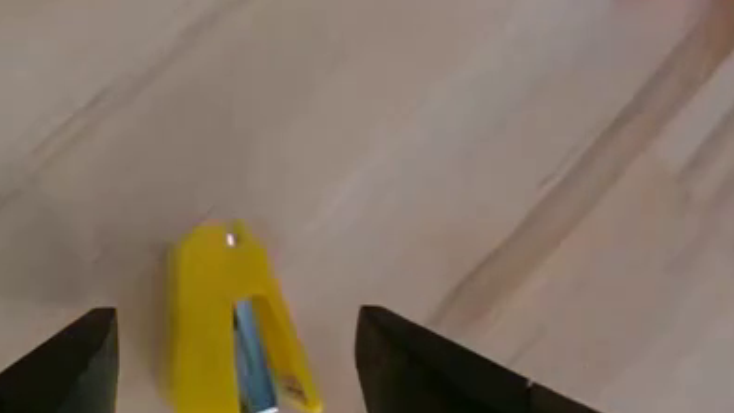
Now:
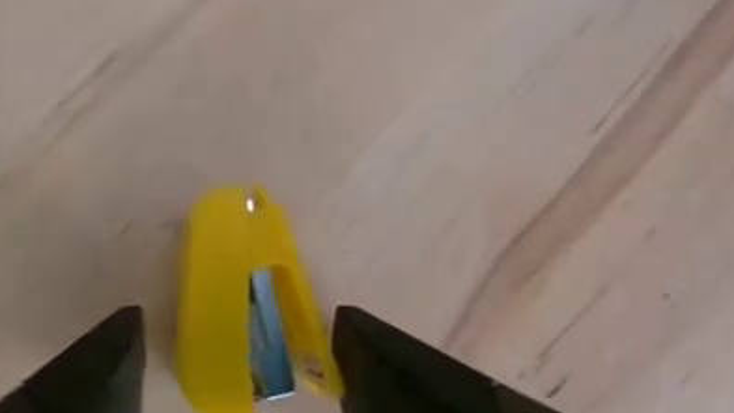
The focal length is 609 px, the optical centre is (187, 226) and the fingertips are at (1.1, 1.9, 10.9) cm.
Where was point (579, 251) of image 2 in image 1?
[522, 294]
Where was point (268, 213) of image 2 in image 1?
[247, 248]
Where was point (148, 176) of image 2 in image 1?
[136, 202]
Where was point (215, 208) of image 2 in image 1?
[199, 242]
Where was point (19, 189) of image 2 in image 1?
[14, 205]
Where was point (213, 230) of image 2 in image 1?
[198, 263]
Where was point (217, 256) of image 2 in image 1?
[202, 287]
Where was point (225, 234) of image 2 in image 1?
[209, 266]
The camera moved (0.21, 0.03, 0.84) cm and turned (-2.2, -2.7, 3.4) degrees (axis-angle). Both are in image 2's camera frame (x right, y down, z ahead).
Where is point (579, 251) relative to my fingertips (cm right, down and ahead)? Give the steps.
In image 1: (522, 294)
Lens distortion: small
With the camera's turn undone = (522, 294) rotated by (2.2, 2.7, -3.4) degrees = (562, 251)
Shift in x = 562 - 579 = -17 px
Pixels from centre = 562 - 187 = 375 px
Depth = (focal length × move right - pixels from centre × move ahead) / shift = (609 × 0.21 - 375 × 0.84) / (-17) = (127.89 - 315) / (-17) = -187.11 / (-17) = 11.0 cm
Right of the camera = (x - centre x) × depth / focal length = (579 - 187) × 11.0 / 609 = 7.1 cm
Down from the camera = (y - centre y) × depth / focal length = (251 - 226) × 11.0 / 609 = 0.5 cm
Offset = (right, down, depth) - fingertips = (7.1, 0.5, 11.0) - (1.1, 1.9, 10.9) = (6.0, -1.4, 0.1) cm
Between the fingers? no
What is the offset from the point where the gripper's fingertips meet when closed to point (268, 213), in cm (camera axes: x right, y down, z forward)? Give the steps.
In image 1: (247, 248)
Lens distortion: small
With the camera's turn undone = (247, 248) rotated by (2.2, 2.7, -3.4) degrees = (277, 220)
Shift in x = 277 - 268 = 9 px, too small to triangulate
Depth by eye ≈ 10.7 cm
Right of the camera = (x - centre x) × depth / focal length = (268 - 187) × 10.7 / 609 = 1.4 cm
Down from the camera = (y - centre y) × depth / focal length = (213 - 226) × 10.7 / 609 = -0.2 cm
Offset = (right, down, depth) - fingertips = (1.4, -0.2, 10.7) - (1.1, 1.9, 10.9) = (0.3, -2.1, -0.2) cm
Between the fingers? no
